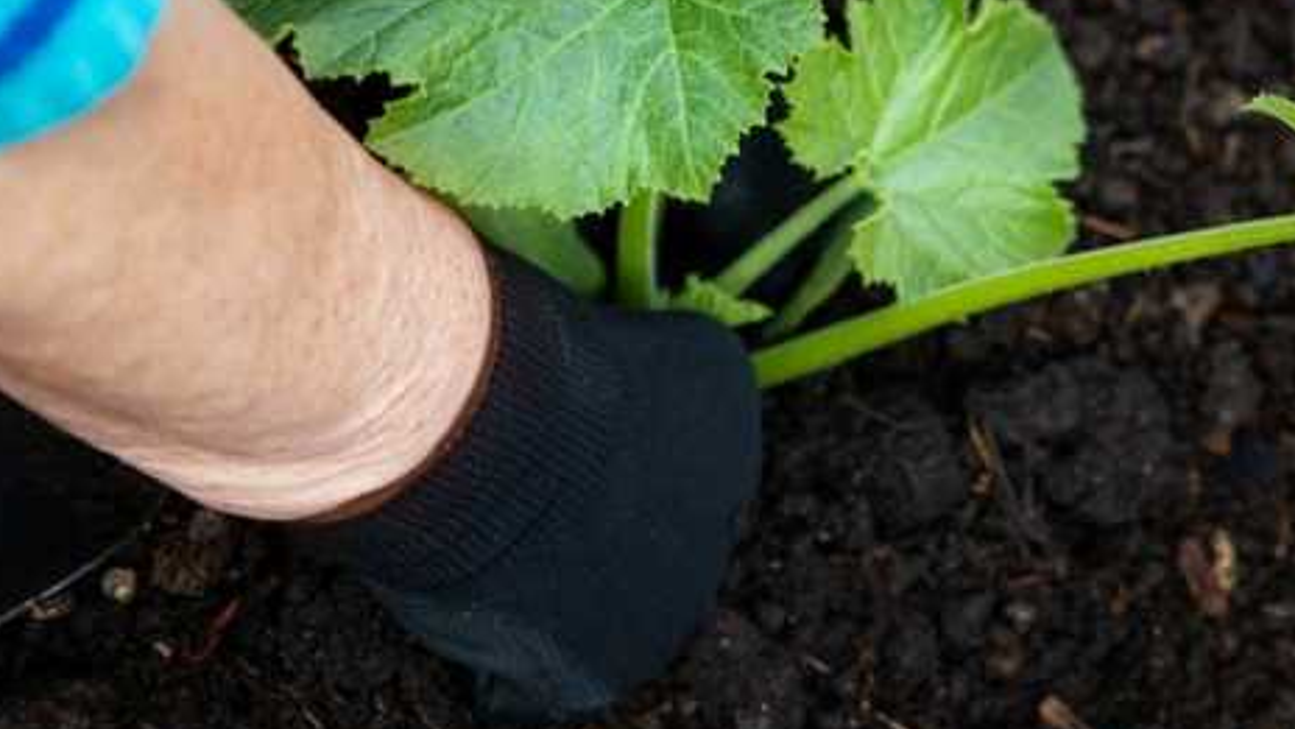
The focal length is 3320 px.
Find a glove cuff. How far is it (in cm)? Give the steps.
Location: (492, 451)
Edge pixels: (386, 585), (576, 311)
Size in the image = √((576 - 386)² + (585 - 311)²) = 333 px
Physical size ≈ 7.4 cm
Depth = focal length · physical size / size in the image = 3320 · 7.4 / 333 = 73.8 cm
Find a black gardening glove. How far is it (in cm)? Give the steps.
Location: (567, 501)
Edge pixels: (461, 663), (690, 317)
Size in the image = √((690 - 461)² + (663 - 317)²) = 415 px
Physical size ≈ 9.5 cm
Depth = focal length · physical size / size in the image = 3320 · 9.5 / 415 = 76.0 cm
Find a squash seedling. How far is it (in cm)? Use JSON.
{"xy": [687, 23], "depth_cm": 71.6}
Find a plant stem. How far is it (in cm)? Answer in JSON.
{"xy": [1031, 286], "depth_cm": 75.7}
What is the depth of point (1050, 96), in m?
0.824
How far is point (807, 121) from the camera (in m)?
0.786
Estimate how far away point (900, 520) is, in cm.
84.8
